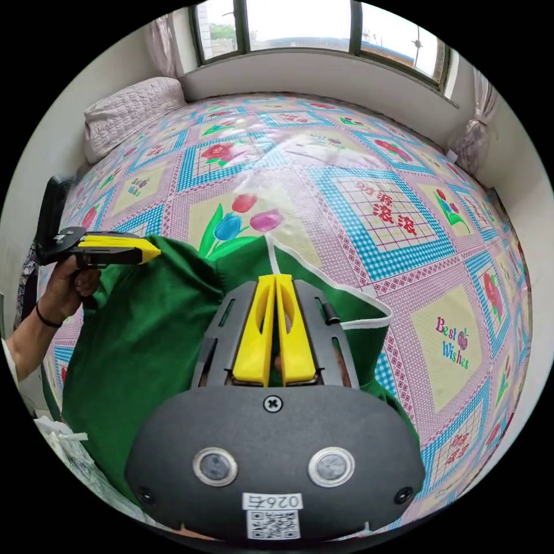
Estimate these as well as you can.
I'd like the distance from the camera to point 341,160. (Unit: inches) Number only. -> 10.8
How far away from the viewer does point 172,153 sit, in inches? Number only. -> 13.0
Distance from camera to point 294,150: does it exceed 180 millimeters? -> yes
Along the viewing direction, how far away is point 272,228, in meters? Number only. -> 0.210
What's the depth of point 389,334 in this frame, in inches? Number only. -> 6.1
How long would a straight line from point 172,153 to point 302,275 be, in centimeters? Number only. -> 51.3
